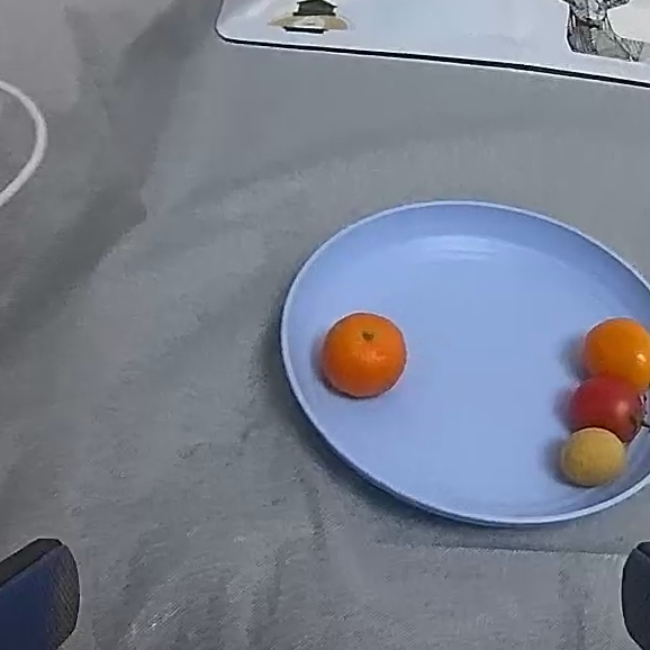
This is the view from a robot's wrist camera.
Operator: If a tracker's offset is estimated x minus true x (rightward positive), and it put the estimate on the yellowish longan near (592, 459) when the truth was the tangerine near (364, 355), is the offset negative or positive?
Robot: positive
Operator: Mirror the photo across its vertical centre line. From the yellowish longan near (592, 459), which way is the tangerine near (364, 355) now, right or left?
Robot: right
Operator: Does a band rising from the image's bottom edge touch the yellowish longan near (592, 459) before it touches the tangerine near (364, 355)?
Robot: yes
